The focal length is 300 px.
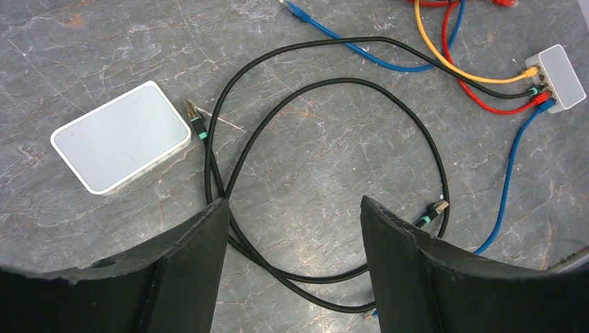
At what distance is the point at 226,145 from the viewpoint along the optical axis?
1.078 ft

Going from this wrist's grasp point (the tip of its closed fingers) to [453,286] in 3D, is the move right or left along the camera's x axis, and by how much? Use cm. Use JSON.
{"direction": "right", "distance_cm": 3.4}

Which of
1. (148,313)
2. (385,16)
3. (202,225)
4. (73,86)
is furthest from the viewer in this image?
(385,16)

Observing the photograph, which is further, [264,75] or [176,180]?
[264,75]

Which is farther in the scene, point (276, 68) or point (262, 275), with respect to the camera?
point (276, 68)

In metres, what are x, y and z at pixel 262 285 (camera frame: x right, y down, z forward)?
(-0.039, 0.124, 0.317)

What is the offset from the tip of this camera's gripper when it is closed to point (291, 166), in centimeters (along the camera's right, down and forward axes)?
(-0.7, -1.9, 19.8)

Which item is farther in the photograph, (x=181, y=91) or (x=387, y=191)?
(x=387, y=191)

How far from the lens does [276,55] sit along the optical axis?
0.364m

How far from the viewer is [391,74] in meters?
0.413

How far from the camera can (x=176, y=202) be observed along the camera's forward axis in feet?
0.997

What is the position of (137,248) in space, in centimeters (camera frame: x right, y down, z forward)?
(-4.7, 2.3, 8.6)

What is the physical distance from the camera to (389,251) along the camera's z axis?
10.3 cm

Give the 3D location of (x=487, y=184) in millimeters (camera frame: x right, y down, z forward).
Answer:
(275, 24, 437)

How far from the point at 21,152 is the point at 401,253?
13.29 inches

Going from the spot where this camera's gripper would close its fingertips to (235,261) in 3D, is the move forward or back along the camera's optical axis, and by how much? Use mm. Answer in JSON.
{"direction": "forward", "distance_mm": 163}

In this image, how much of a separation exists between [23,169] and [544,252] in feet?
2.162

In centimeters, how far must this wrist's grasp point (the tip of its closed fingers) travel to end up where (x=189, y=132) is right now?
18.9

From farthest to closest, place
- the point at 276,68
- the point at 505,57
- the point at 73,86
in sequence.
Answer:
the point at 505,57, the point at 276,68, the point at 73,86

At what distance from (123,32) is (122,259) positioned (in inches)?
12.67

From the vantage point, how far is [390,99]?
40.6 centimetres

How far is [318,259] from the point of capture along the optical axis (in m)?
0.340

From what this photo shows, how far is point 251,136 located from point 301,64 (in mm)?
118

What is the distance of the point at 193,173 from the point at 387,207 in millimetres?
235

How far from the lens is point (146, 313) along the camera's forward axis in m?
0.067

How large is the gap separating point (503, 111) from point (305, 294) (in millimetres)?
410

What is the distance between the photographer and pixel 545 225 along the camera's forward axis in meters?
0.460
